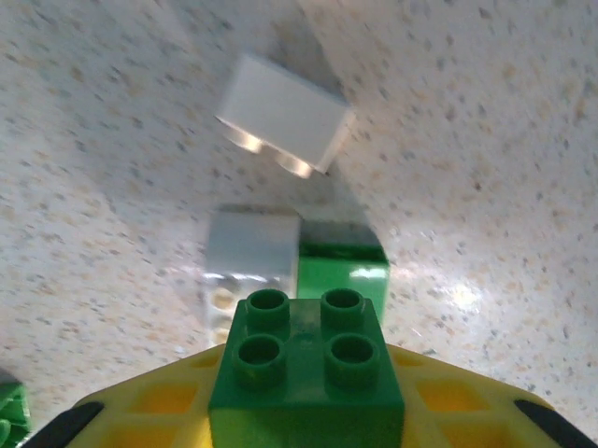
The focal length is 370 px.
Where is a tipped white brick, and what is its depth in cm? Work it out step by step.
Pixel: (283, 126)
Edges: (268, 146), (303, 78)
Size in the image = √((303 − 268)² + (146 − 78)²) = 76 px
Physical size ≈ 1.9 cm
Distance = focal length × physical size ÷ size in the image = 370 × 1.9 ÷ 76 = 9.2 cm
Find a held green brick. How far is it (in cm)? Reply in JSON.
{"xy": [306, 359], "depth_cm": 7.0}
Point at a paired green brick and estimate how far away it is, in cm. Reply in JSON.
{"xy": [342, 269], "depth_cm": 12.6}
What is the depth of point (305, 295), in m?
0.130
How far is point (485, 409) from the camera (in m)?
0.061
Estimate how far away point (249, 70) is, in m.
0.092
